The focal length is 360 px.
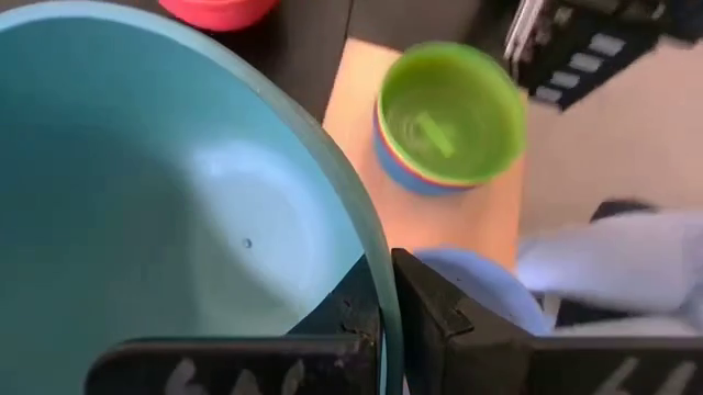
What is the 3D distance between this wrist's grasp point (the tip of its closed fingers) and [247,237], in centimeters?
6.4

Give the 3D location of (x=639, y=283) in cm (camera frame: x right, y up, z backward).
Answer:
(49.6, -14.3, -61.2)

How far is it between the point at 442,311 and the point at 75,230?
143mm

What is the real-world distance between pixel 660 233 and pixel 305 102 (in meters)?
0.68

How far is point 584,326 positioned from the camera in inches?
26.60

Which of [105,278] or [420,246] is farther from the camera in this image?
[420,246]

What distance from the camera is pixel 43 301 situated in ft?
0.43

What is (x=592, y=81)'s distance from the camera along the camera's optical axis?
1.862 ft

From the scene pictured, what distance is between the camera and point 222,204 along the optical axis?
0.474 ft

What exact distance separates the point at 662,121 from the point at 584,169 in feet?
1.52

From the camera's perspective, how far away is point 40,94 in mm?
108

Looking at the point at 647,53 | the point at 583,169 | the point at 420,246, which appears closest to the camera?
the point at 420,246

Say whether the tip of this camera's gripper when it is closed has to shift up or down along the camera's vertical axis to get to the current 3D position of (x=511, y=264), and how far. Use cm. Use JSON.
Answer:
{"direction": "down", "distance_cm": 3.6}

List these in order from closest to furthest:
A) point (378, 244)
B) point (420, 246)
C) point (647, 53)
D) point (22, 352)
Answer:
1. point (378, 244)
2. point (22, 352)
3. point (420, 246)
4. point (647, 53)

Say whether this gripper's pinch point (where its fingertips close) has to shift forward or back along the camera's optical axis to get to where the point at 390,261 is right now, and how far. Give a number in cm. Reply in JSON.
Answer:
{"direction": "back", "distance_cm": 3.0}

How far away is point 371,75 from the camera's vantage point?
0.34 metres

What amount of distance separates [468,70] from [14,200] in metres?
0.30

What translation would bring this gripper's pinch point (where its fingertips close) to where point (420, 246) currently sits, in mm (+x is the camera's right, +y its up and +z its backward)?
(45, -19, -191)

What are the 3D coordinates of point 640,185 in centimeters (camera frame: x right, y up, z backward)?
(106.4, 5.7, -130.8)

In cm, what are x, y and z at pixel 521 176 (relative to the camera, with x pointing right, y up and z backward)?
(15.7, 2.4, -33.3)

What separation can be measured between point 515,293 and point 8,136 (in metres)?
0.26

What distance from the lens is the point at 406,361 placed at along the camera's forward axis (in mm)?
82

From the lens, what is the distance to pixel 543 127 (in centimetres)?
130.5

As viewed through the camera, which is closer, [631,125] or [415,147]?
[415,147]

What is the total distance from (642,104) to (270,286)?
1.79 meters

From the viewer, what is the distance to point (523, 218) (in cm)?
119.5
